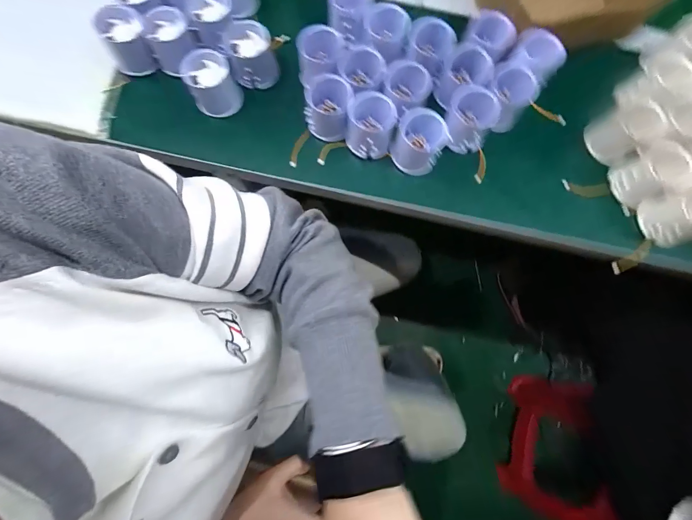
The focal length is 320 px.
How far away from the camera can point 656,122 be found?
0.361 meters

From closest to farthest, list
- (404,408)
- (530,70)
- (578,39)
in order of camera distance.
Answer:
1. (530,70)
2. (578,39)
3. (404,408)

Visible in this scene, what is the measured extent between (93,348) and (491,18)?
1.675ft

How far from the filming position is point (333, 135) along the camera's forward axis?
0.413 metres

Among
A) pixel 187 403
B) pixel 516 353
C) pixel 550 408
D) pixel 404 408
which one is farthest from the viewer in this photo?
pixel 516 353

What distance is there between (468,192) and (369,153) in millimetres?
161

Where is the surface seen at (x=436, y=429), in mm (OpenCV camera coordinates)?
(152, 286, 536)

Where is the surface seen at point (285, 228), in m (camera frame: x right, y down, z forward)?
(-0.049, -0.025, 0.257)

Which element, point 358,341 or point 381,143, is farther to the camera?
point 381,143

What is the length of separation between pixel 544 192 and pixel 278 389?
1.482ft

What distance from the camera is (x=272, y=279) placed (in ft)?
0.853

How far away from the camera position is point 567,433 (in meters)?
0.863

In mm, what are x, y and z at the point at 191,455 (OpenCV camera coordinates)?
(-109, 138, 223)

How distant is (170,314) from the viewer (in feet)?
0.668

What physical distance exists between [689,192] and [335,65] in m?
0.418

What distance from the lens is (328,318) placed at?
0.236 metres

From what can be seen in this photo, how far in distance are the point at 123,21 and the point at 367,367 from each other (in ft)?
1.656

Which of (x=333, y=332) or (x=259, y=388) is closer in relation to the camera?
(x=333, y=332)

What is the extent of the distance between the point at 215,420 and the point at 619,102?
1.783ft

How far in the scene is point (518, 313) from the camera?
0.920 metres

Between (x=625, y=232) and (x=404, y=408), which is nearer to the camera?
(x=625, y=232)

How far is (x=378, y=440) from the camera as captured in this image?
19.5 centimetres

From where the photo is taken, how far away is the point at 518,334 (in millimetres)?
954
